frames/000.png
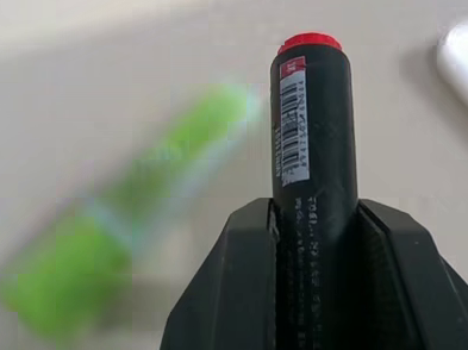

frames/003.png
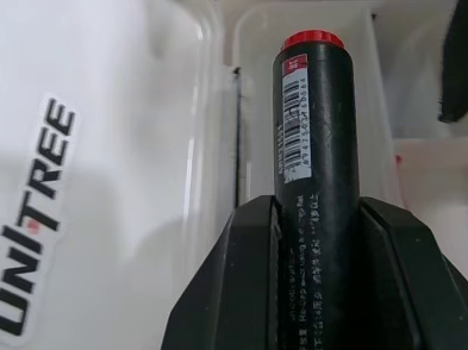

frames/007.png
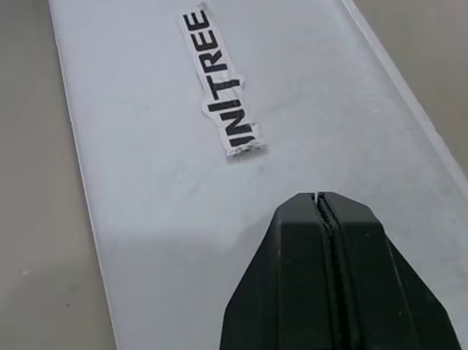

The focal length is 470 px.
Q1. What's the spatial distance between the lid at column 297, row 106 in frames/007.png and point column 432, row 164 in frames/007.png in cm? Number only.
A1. 3.5

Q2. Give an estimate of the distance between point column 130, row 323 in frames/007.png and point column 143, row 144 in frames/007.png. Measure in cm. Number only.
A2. 4.4

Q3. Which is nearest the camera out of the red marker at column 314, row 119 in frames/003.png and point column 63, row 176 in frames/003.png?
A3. red marker at column 314, row 119 in frames/003.png

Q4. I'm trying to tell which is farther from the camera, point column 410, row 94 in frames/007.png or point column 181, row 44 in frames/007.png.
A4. point column 181, row 44 in frames/007.png

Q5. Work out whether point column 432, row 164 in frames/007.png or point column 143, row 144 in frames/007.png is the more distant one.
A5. point column 143, row 144 in frames/007.png

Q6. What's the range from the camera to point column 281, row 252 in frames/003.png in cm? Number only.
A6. 8.4

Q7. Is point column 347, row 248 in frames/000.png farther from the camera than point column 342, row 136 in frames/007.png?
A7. No.

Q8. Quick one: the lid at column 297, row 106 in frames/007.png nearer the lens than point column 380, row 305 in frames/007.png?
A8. No.

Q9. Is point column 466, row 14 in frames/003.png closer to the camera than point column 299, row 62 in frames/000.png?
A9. No.

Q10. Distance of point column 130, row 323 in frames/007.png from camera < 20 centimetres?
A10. Yes.

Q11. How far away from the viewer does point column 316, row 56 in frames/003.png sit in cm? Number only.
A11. 10.1

